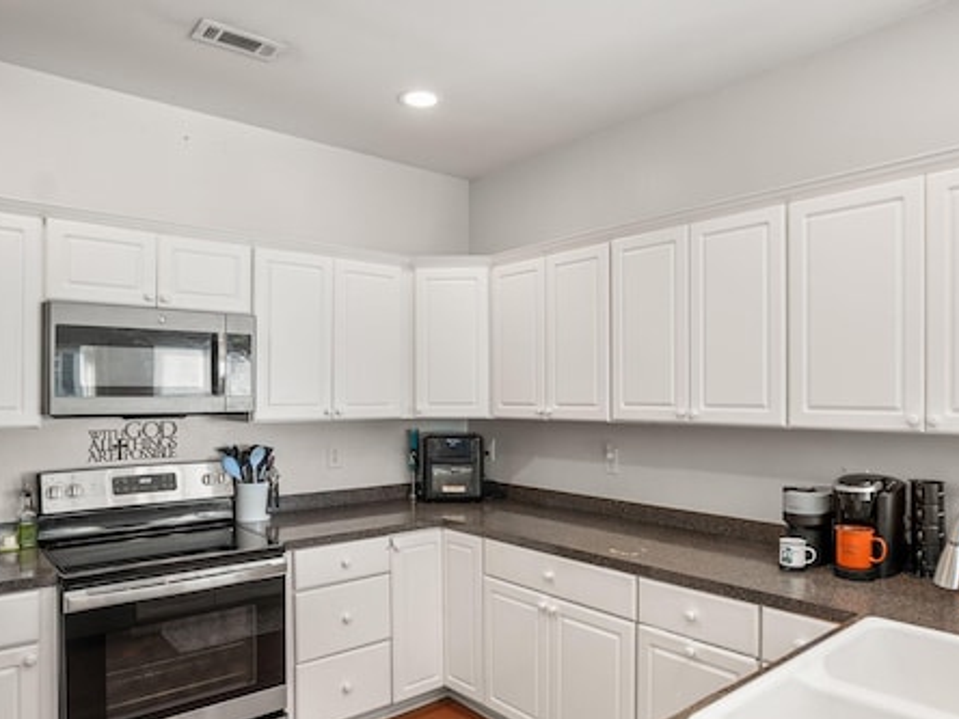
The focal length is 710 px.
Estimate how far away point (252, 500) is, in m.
3.287
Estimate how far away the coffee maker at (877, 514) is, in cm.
228.9
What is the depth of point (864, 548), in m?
2.232
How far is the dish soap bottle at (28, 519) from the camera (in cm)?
277.7
